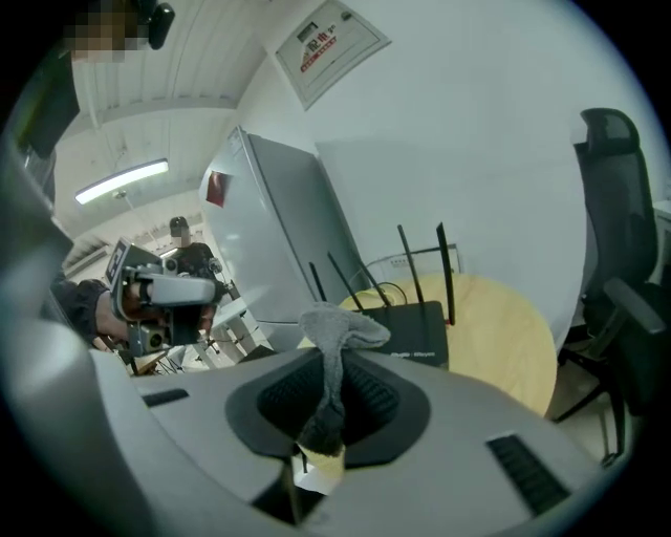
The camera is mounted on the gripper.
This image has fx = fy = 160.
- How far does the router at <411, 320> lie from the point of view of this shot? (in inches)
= 11.9
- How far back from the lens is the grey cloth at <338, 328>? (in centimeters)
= 10.0
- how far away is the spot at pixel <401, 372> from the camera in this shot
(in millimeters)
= 65
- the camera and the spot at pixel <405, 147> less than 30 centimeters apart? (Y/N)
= N.
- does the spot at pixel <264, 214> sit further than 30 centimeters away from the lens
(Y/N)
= Y.
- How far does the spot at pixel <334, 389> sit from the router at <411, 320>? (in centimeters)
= 26.6
